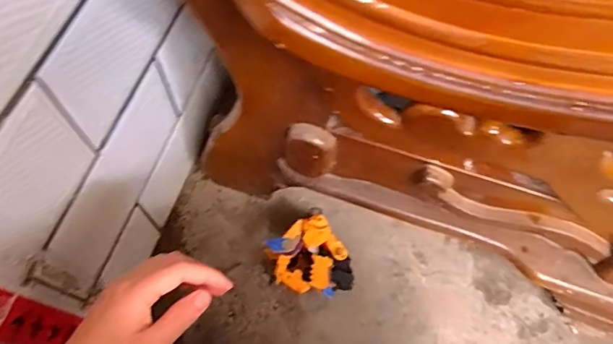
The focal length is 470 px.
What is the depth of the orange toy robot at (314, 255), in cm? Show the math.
Edge pixels: (301, 217), (330, 297)
Actual span ≈ 13.0 cm
Apparent span = √((330 − 301)² + (297 − 217)²) = 85 px
Depth = focal length × actual span / apparent span = 470 × 13.0 / 85 = 71.9 cm
